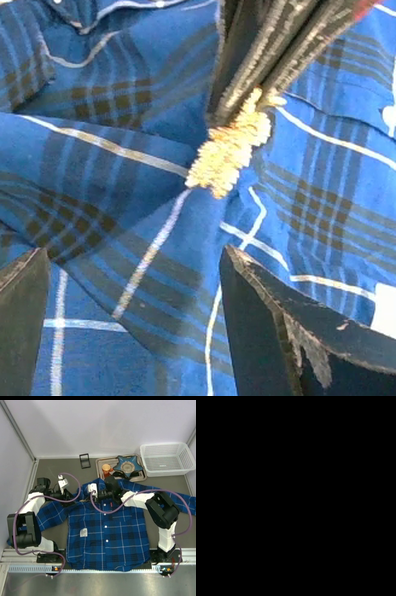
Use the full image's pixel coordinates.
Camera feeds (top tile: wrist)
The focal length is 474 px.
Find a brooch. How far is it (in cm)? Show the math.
Pixel: (228, 151)
Edges: (202, 186), (262, 101)
Apparent span = √((262 - 202)² + (186 - 101)²) = 104 px
Real span ≈ 3.4 cm
Distance from the camera = focal length × real span / apparent span = 474 × 3.4 / 104 = 15.5 cm
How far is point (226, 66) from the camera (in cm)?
16.2
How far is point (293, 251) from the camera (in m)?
0.270
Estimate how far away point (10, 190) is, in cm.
21.2
